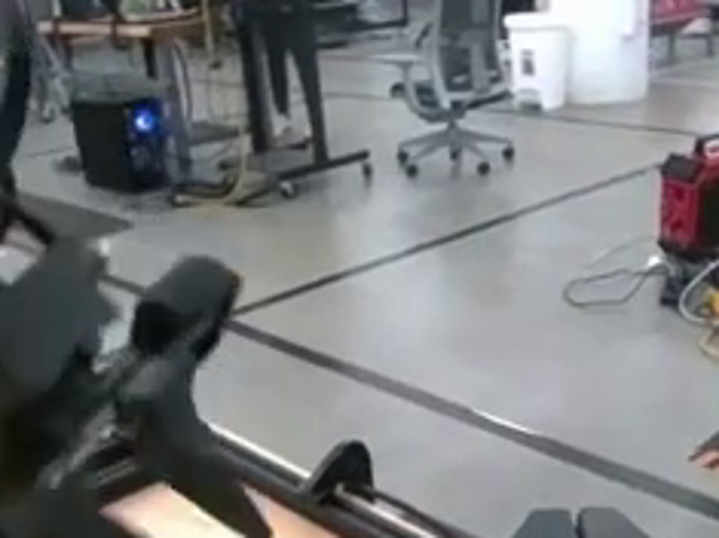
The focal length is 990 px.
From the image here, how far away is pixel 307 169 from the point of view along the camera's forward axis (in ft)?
17.542

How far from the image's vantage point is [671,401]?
2.722m

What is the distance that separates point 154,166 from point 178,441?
515.0cm

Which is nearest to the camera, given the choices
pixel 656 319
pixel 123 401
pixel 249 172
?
pixel 123 401

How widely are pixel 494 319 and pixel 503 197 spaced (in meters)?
1.653

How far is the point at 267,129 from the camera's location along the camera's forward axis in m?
5.381

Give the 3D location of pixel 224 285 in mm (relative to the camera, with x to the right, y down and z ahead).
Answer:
(-56, 8, 437)

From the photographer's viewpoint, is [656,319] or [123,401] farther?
[656,319]

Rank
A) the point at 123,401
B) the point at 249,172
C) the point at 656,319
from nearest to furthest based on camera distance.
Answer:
the point at 123,401 → the point at 656,319 → the point at 249,172

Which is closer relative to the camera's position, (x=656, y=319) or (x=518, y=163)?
(x=656, y=319)

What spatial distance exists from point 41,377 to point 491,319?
315.1 centimetres

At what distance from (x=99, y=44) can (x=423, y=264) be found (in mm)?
2508

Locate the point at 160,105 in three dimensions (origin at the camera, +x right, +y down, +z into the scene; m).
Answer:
(-0.989, -0.818, 5.341)

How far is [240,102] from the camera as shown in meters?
5.755

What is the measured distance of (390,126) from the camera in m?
6.066

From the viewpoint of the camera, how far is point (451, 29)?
569.4cm

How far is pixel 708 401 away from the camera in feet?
8.852

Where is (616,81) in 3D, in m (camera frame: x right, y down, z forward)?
(1.518, -1.097, 5.846)

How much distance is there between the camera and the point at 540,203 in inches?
190.62

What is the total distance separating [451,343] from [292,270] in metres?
1.069

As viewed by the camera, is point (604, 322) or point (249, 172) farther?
point (249, 172)

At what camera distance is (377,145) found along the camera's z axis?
581.6cm

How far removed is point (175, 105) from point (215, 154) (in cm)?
34.6
